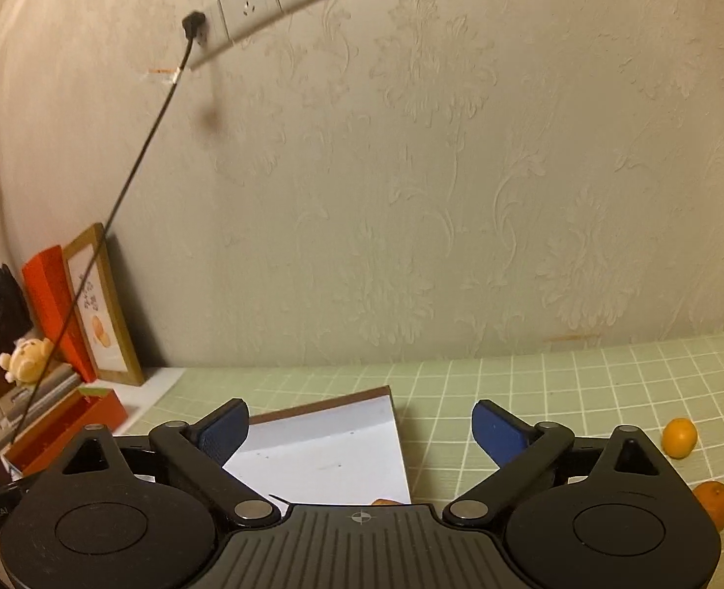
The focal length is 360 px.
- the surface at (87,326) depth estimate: 0.707 meters.
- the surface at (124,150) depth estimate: 0.533 meters.
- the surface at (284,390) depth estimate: 0.478 meters.
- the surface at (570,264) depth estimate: 0.371 meters.
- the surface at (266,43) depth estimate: 0.384 meters.
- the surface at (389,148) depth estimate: 0.396 meters.
